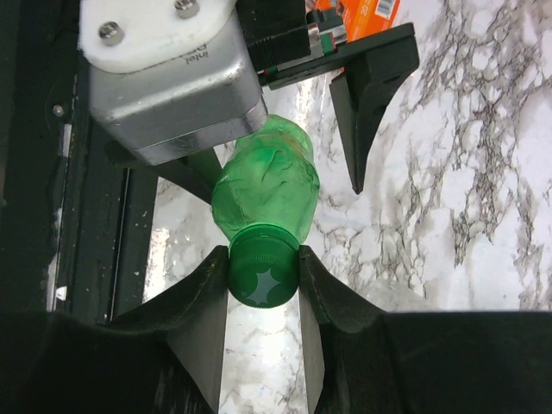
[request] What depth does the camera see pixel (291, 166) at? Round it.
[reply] approximately 17 centimetres
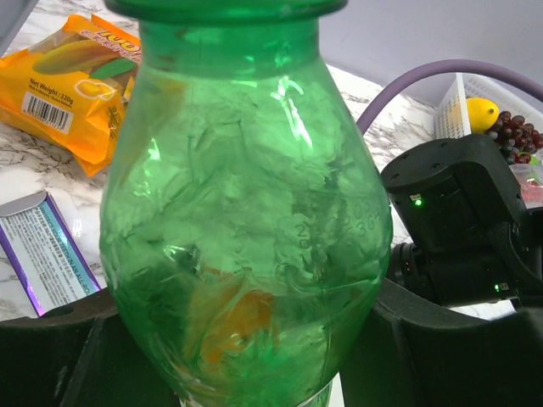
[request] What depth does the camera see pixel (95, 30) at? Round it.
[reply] approximately 37 centimetres
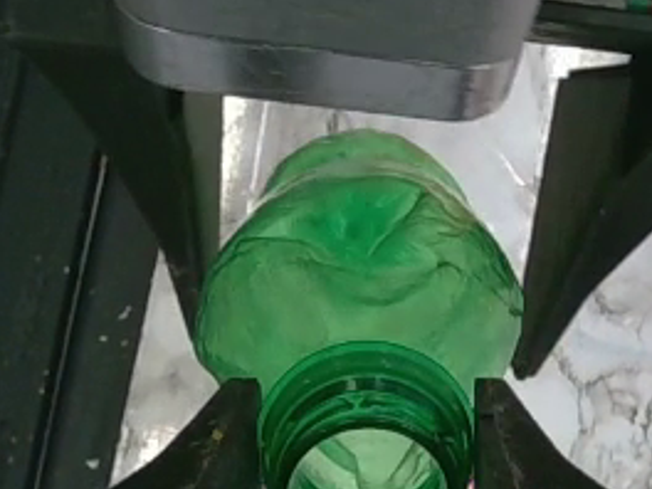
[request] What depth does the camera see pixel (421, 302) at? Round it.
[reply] approximately 16 centimetres
